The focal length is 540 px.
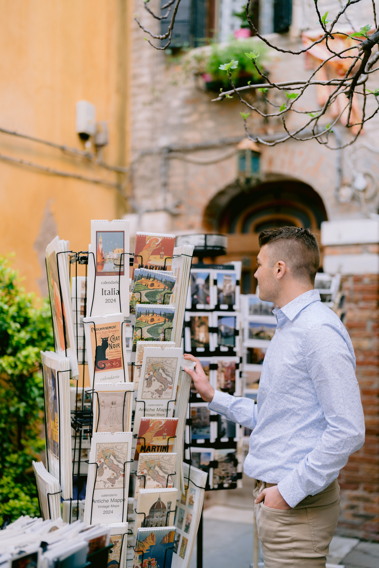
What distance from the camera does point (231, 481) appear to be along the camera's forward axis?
316cm

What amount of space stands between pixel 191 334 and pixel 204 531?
2372 millimetres

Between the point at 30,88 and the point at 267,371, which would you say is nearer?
the point at 267,371

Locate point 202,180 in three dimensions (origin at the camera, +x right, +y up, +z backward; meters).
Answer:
(0.13, 1.06, -5.50)

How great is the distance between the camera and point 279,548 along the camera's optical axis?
1.92 meters

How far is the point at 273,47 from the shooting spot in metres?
2.08

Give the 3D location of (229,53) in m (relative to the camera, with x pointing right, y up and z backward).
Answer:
(0.37, 2.14, -5.01)

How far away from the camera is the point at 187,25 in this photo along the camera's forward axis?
17.9 feet

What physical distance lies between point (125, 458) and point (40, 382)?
1.73 m

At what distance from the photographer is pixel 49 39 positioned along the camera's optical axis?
4.89 metres

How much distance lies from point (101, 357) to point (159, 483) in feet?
2.03

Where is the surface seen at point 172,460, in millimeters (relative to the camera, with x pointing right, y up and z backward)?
(-75, -764, -2336)

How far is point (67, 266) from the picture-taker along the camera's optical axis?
2.17 meters

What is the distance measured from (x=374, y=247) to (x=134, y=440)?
3076 mm

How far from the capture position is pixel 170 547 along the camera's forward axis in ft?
7.61

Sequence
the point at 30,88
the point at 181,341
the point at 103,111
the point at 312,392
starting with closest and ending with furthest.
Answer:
the point at 312,392
the point at 181,341
the point at 30,88
the point at 103,111

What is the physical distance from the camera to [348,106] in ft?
11.3

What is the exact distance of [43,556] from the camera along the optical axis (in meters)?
1.63

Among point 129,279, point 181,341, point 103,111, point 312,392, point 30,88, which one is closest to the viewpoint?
point 312,392

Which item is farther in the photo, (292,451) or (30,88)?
(30,88)

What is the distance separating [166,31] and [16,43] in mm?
1576

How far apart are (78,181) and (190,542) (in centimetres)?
375

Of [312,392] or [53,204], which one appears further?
[53,204]
